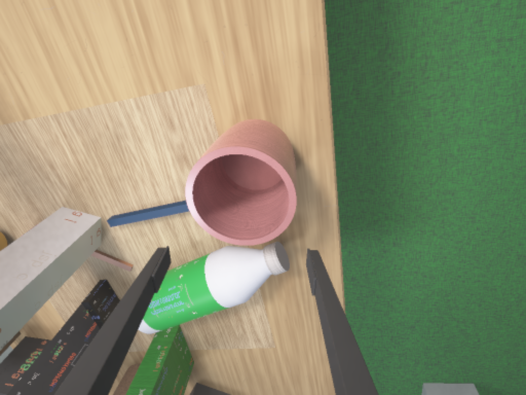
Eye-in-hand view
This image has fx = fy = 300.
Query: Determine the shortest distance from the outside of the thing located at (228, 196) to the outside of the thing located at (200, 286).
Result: 4.3 cm
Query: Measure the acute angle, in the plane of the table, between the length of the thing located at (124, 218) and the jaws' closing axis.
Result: 17 degrees
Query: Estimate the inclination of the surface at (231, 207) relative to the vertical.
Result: 2 degrees
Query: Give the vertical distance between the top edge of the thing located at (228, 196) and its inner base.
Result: 7.6 cm
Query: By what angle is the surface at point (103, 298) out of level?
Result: 90 degrees
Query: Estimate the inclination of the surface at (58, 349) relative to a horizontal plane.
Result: 90 degrees
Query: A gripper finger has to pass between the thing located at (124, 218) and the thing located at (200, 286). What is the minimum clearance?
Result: 4.5 cm
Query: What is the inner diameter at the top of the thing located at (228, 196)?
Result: 6.7 cm
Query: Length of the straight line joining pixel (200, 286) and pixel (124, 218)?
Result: 11.0 cm
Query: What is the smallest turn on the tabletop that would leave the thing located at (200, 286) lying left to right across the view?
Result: 30 degrees
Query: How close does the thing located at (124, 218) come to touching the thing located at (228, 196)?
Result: 2.8 cm
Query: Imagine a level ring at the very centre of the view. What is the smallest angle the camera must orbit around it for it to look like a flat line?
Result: 61 degrees
